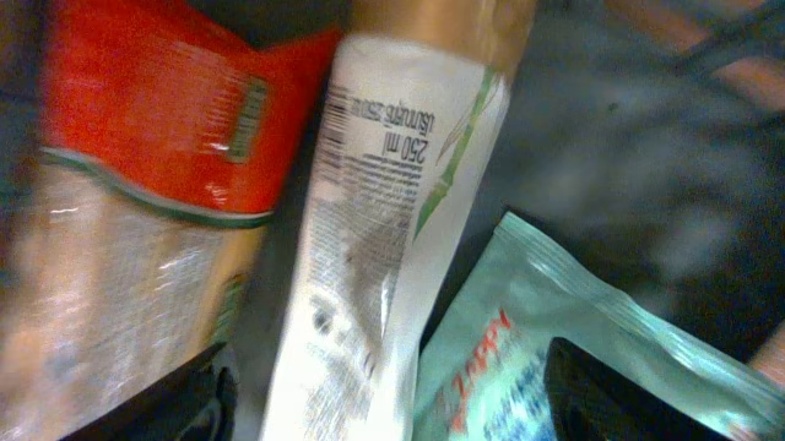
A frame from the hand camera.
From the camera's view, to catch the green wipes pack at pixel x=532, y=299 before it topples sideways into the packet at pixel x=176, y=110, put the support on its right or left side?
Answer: Left.
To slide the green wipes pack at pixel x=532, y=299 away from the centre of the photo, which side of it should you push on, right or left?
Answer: Left.
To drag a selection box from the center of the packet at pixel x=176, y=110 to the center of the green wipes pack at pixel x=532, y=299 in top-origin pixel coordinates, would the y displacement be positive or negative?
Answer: Positive.
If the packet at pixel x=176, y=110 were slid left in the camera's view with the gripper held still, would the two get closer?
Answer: No.
